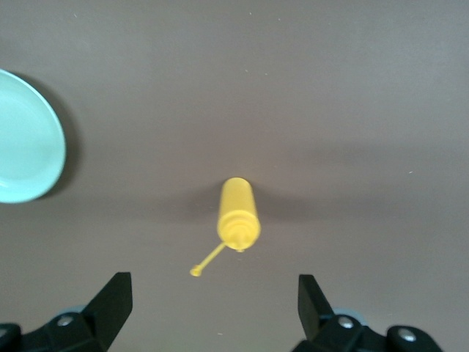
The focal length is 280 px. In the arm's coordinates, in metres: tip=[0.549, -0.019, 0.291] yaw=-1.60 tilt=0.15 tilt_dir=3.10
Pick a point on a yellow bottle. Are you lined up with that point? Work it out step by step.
Yellow bottle: at (239, 217)
Where the gripper would land: (227, 165)
Error right in the picture ~ 0.016 m
Error up in the picture ~ -0.029 m
Picture right, in the arm's axes = (cos(yaw), sin(yaw)) = (cos(-1.60), sin(-1.60)) = (-0.029, -1.000)
Picture up, in the arm's axes = (-sin(yaw), cos(yaw)) = (1.000, -0.029)
Move = error right * picture right + error up * picture up = 0.016 * (-0.029, -1.000) + (-0.029) * (1.000, -0.029) = (-0.029, -0.015) m
Target = tip + move = (0.549, -0.019) + (-0.029, -0.015) = (0.520, -0.034) m
Length of the move = sqrt((-0.029)**2 + (-0.015)**2) = 0.033 m
Lined up (within 0.02 m)? 0.033 >= 0.02, so no
